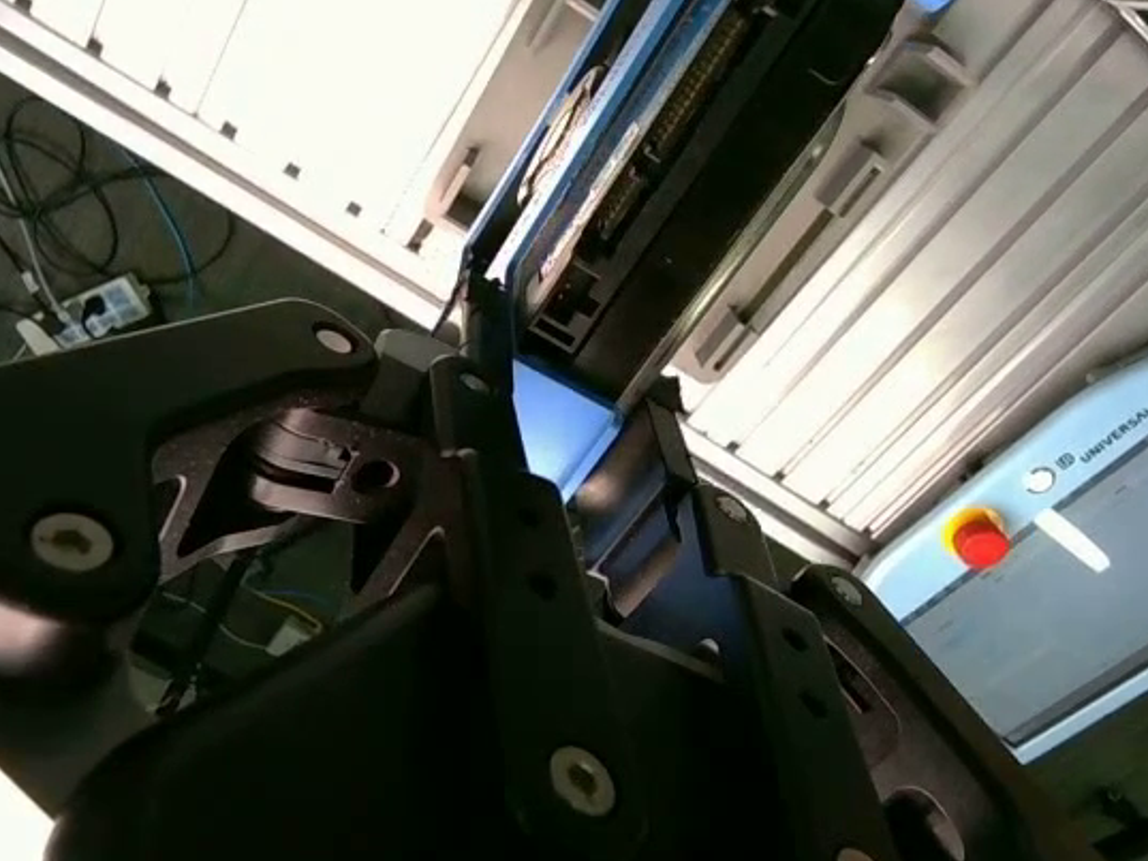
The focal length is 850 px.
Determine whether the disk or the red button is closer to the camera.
the disk
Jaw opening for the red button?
0.034 meters
